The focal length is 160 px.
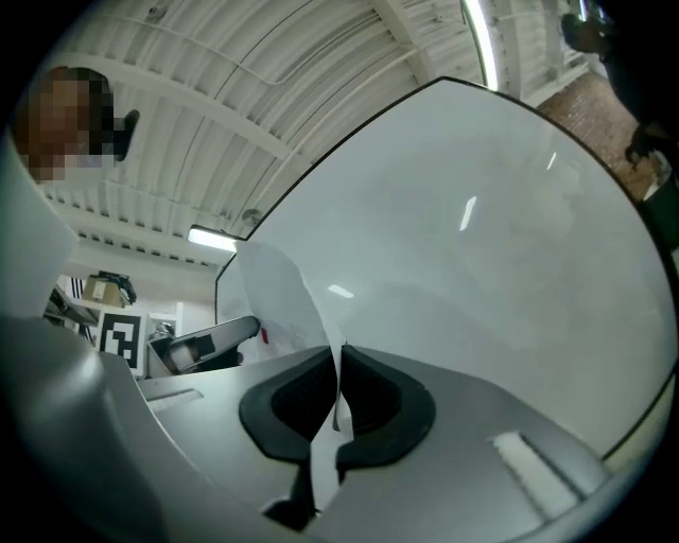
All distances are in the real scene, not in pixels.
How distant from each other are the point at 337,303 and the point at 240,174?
169.4cm

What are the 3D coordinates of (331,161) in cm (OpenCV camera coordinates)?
(-2.2, -29.4, 38.7)

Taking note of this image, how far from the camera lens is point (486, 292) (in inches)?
6.34

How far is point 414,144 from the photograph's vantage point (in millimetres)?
263

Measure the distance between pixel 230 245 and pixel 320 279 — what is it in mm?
1604

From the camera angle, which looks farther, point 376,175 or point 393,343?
point 376,175

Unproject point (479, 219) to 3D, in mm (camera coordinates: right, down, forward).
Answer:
(199, -73, 181)

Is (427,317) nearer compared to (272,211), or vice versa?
(427,317)

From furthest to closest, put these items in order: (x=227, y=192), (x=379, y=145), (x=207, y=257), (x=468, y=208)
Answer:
1. (x=207, y=257)
2. (x=227, y=192)
3. (x=379, y=145)
4. (x=468, y=208)

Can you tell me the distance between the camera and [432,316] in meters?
0.193

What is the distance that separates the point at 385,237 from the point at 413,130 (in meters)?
0.267

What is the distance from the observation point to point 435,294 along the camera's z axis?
0.648 ft

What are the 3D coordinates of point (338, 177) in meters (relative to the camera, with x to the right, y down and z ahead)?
(-0.002, -0.223, 0.355)

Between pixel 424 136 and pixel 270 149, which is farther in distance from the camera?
pixel 270 149

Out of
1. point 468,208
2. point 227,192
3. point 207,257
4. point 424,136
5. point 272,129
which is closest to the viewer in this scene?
point 468,208

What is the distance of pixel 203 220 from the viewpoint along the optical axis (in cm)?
146.8

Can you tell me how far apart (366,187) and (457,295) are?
0.841 feet

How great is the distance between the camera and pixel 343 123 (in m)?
1.195

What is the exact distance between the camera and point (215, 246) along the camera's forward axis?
138.9 centimetres

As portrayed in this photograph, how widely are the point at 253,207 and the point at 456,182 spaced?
1614 millimetres

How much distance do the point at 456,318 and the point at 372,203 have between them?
236mm

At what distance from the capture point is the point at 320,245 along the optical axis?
0.333 meters

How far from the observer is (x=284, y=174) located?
1.449m
